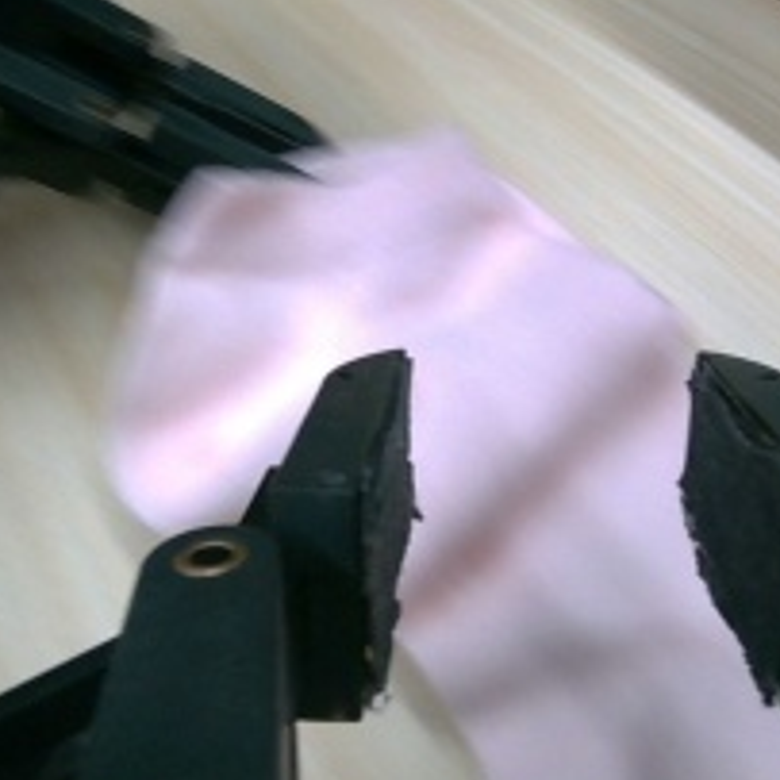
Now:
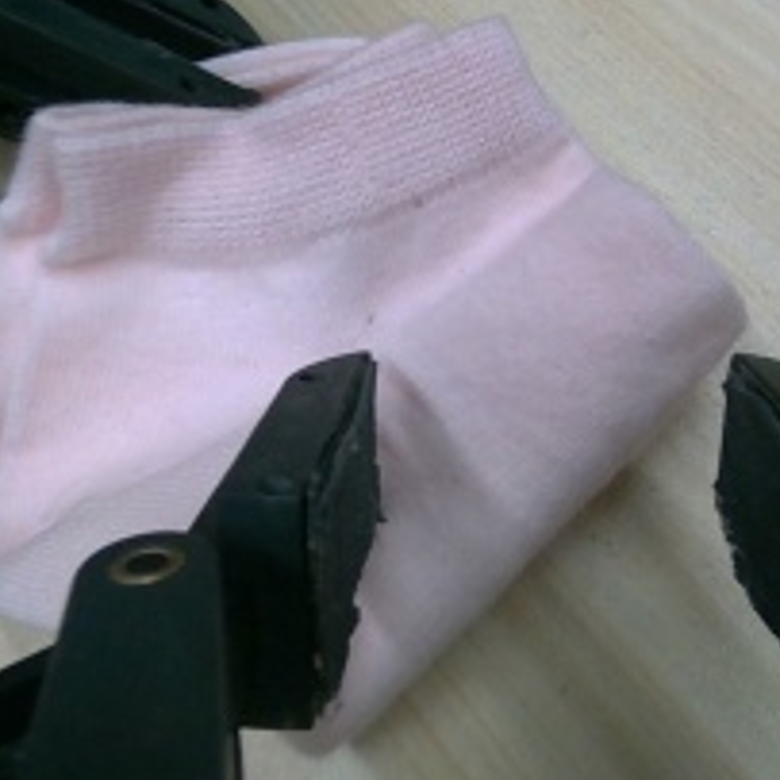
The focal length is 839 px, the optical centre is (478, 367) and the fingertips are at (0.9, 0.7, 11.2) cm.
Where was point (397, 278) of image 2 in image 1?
[426, 299]
